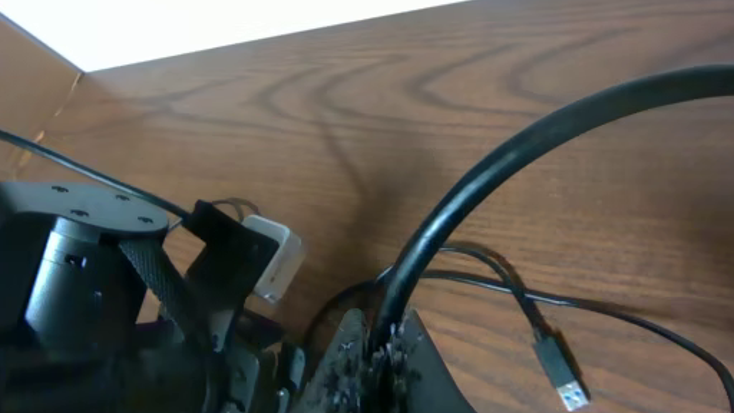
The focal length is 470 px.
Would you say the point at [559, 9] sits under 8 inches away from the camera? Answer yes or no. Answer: No
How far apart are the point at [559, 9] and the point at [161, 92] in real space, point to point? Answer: The estimated distance from the point at [161, 92] to the point at [559, 9] is 21.3 inches.
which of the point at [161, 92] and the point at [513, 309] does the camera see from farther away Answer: For the point at [161, 92] versus the point at [513, 309], the deeper object is the point at [161, 92].
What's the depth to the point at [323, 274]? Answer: From the lens, the point at [323, 274] is about 15.3 inches away.
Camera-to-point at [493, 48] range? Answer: The range from the camera to the point at [493, 48] is 16.1 inches.
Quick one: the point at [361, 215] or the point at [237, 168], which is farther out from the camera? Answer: Of the point at [237, 168] and the point at [361, 215], the one sitting further away is the point at [237, 168].
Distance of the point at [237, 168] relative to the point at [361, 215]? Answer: The point at [361, 215] and the point at [237, 168] sit about 7.2 inches from each other.
